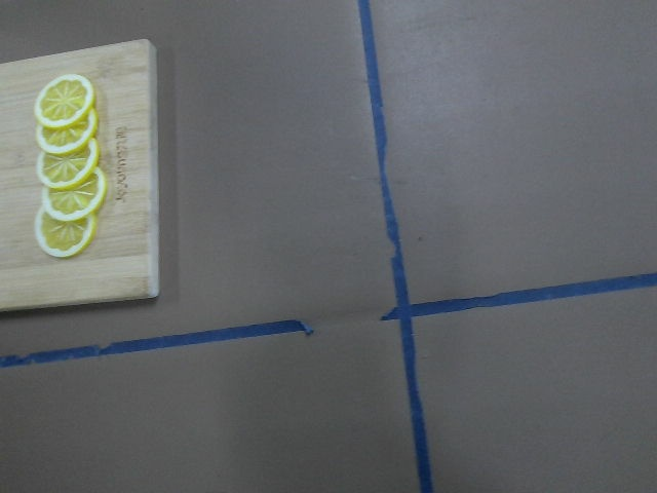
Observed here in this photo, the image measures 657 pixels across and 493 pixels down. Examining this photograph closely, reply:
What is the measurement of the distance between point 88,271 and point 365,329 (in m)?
0.25

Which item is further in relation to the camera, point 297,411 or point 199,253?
point 199,253

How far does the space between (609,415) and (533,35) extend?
0.32 meters

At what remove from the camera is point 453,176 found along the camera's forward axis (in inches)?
15.71

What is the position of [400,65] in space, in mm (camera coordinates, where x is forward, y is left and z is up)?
(421, -63, 159)

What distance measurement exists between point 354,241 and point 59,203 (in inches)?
10.40

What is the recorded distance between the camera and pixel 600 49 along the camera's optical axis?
39.8 centimetres

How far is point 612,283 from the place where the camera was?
1.211ft

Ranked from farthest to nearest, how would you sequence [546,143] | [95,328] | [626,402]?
[95,328]
[546,143]
[626,402]

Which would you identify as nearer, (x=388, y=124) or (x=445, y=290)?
(x=445, y=290)

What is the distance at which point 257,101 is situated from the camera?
17.13 inches

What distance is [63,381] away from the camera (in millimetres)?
420

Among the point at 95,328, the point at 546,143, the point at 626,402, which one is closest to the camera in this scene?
the point at 626,402

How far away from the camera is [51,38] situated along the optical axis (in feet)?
1.56

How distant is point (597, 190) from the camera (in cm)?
38.1

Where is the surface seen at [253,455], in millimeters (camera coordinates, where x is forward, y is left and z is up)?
(388, 63, -172)

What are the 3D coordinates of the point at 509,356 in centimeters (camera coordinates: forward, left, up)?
(37.2, -14.1, -8.8)

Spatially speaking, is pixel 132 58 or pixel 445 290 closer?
pixel 445 290

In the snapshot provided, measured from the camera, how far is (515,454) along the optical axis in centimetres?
36.1

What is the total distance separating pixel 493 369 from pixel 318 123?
9.95 inches

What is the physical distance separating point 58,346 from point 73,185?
14.5 centimetres

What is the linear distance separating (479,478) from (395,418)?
76 millimetres

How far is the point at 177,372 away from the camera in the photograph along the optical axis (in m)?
0.41
